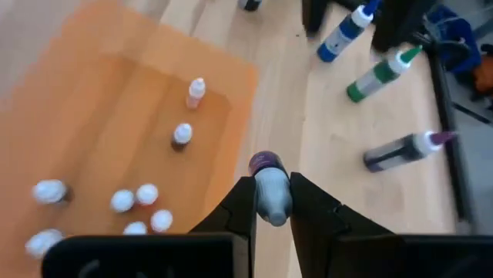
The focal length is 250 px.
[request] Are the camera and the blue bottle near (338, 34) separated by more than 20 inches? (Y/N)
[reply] N.
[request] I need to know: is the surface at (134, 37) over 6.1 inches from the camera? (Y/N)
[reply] Y.
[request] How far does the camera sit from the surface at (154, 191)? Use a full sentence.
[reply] The distance from the camera to the surface at (154, 191) is 8.7 inches.
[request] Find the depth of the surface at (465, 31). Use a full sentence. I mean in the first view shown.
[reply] The surface at (465, 31) sits 83.2 inches from the camera.
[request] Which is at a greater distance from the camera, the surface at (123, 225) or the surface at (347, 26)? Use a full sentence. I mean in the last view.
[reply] Between the surface at (123, 225) and the surface at (347, 26), the greater distance from the camera belongs to the surface at (347, 26).
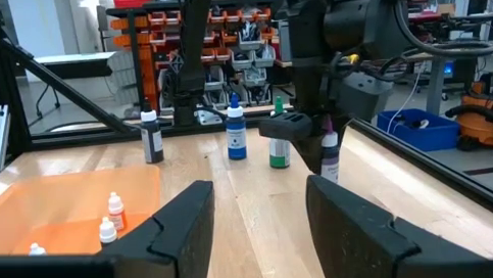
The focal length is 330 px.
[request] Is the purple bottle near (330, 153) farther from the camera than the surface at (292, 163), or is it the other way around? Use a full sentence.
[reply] Between the surface at (292, 163) and the purple bottle near (330, 153), the one that lies farther from the camera is the surface at (292, 163).
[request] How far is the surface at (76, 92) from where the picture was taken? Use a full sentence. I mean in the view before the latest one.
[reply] Relative to the camera, the surface at (76, 92) sits at a depth of 10.2 inches.
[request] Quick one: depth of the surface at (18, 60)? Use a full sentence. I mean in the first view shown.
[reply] The distance between the lens and the surface at (18, 60) is 9.8 inches.
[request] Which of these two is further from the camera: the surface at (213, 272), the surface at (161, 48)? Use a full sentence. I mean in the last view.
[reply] From the camera's viewpoint, the farther of the surface at (213, 272) and the surface at (161, 48) is the surface at (161, 48).
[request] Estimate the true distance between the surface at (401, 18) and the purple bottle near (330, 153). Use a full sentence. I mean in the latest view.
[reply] Measured in 3D, the distance from the surface at (401, 18) to the purple bottle near (330, 153) is 7.1 inches.
